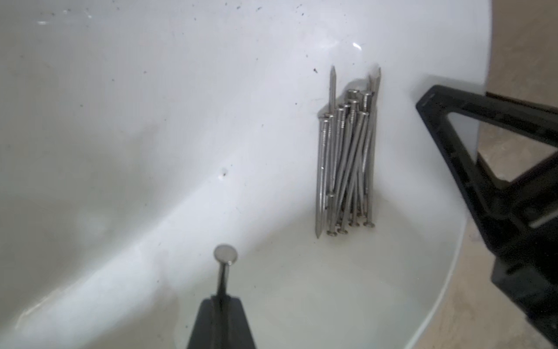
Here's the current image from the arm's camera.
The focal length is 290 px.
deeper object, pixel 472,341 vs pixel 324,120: pixel 472,341
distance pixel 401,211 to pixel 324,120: 8 cm
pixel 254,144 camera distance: 18 cm
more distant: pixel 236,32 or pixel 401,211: pixel 401,211
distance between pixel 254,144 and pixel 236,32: 6 cm
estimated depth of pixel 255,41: 16 cm
